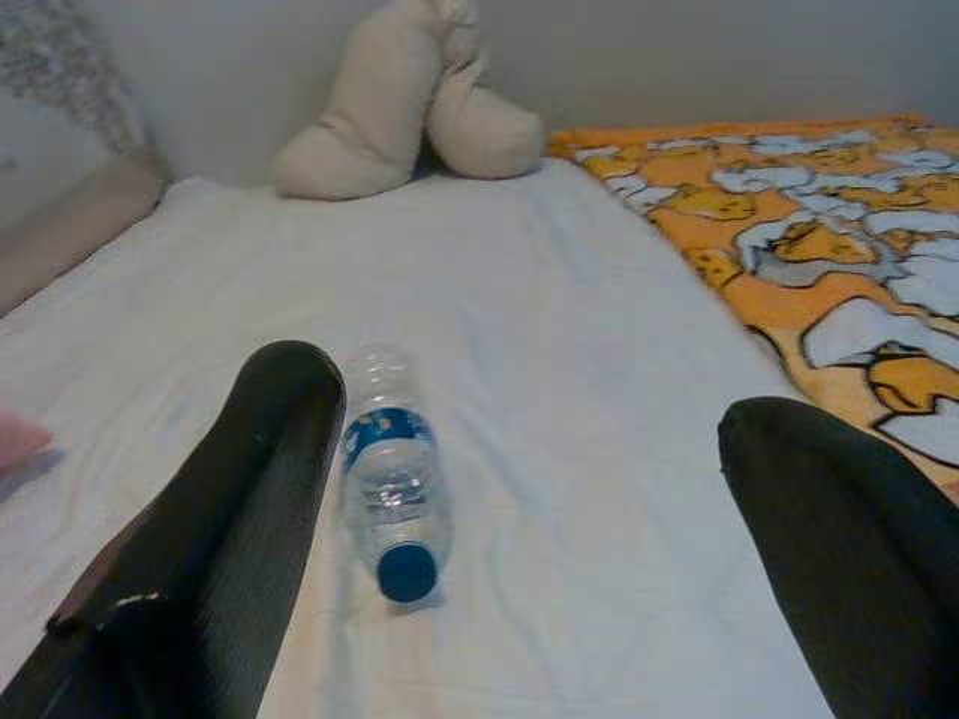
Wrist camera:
The pink cloth has a depth from the camera of 41.5 cm.
In the real scene, the blue cap at (x=408, y=565) and the pink cloth at (x=24, y=438) are separated by 29.7 cm, point to point.
Edge to edge, the blue cap spans 2.9 cm.
